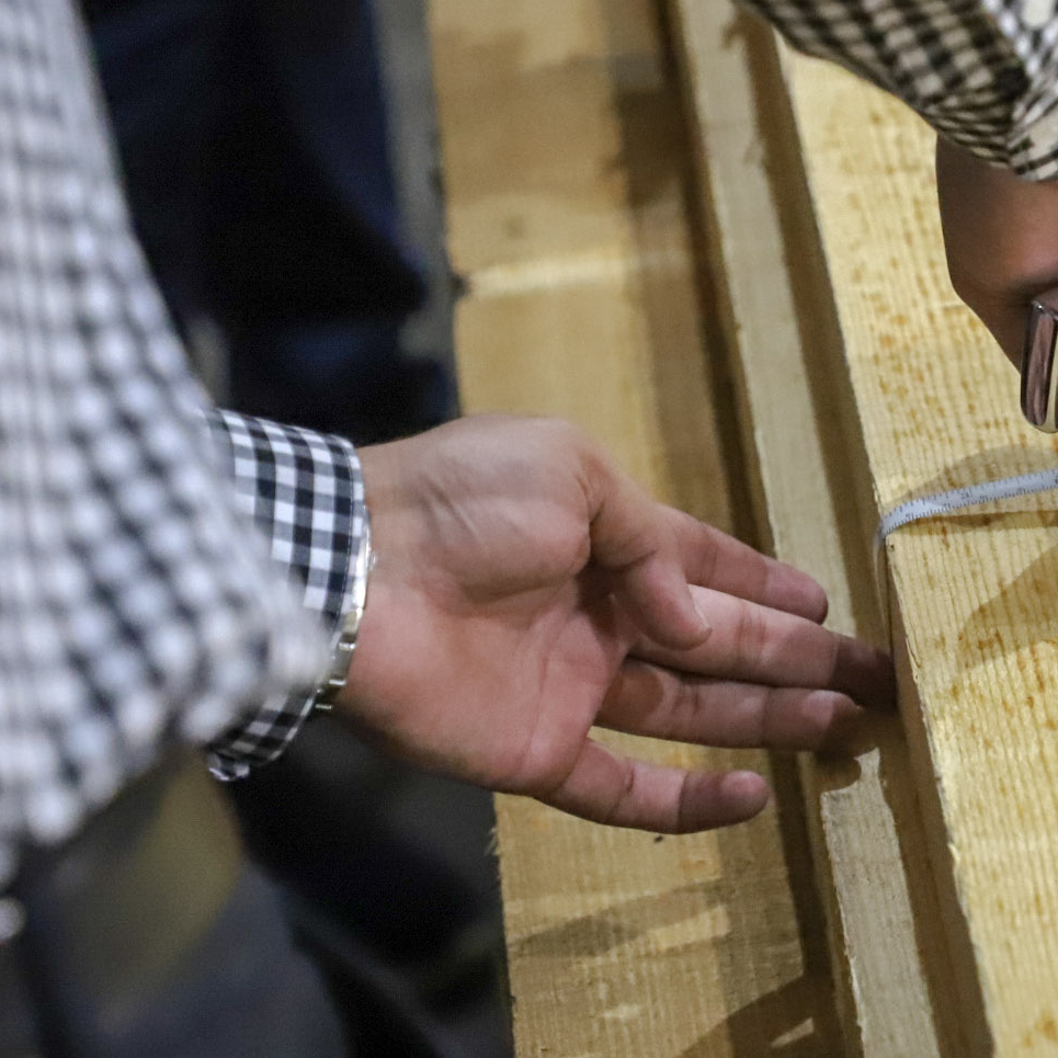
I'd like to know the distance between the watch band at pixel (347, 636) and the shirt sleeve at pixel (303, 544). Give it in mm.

33 mm

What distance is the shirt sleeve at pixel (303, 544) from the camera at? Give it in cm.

98.3 cm

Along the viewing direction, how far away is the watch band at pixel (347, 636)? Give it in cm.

98.8 cm

